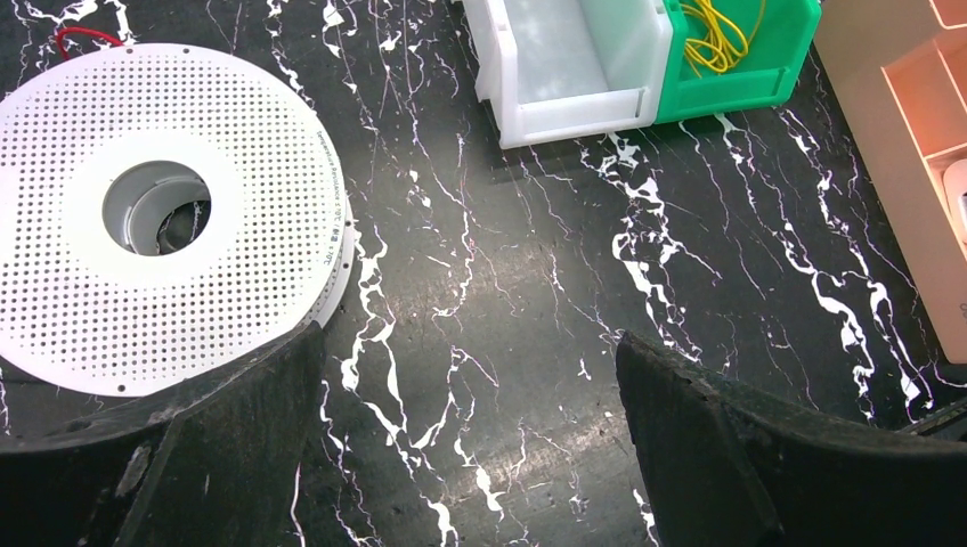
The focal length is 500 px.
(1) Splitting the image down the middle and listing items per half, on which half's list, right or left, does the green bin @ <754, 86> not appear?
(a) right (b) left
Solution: b
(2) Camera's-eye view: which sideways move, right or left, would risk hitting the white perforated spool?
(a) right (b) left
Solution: b
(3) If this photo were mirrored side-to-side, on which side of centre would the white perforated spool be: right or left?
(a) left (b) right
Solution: b
